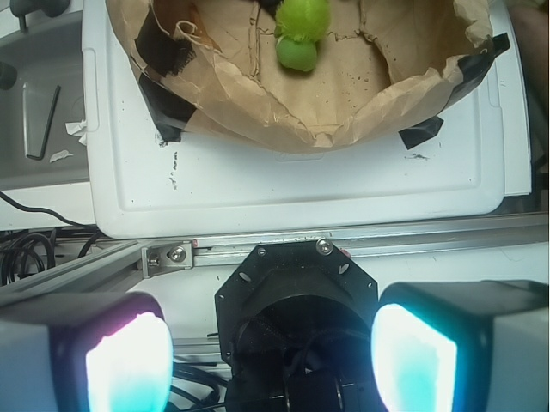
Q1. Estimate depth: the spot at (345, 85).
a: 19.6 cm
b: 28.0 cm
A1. b

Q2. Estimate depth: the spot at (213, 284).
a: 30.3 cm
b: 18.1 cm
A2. a

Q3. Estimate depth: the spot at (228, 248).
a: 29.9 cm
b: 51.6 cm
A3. a

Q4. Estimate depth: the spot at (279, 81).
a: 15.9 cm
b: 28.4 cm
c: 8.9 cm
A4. b

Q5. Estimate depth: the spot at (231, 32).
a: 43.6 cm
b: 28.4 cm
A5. b

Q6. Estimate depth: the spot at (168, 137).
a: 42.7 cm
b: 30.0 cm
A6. b

